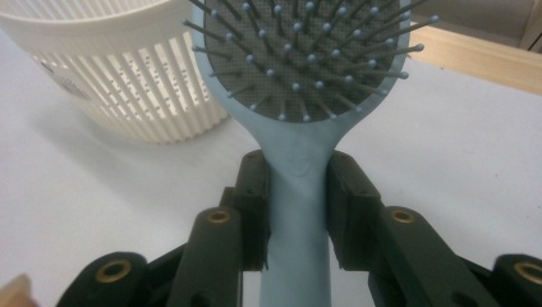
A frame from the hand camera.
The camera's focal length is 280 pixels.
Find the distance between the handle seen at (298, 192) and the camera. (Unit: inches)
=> ~3.4 in
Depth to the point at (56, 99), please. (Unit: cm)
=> ~25.7 cm
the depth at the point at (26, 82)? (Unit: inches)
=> ~10.8 in
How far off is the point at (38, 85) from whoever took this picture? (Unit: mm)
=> ~270 mm
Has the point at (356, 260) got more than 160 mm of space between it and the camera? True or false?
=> False
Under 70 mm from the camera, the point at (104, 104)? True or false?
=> False
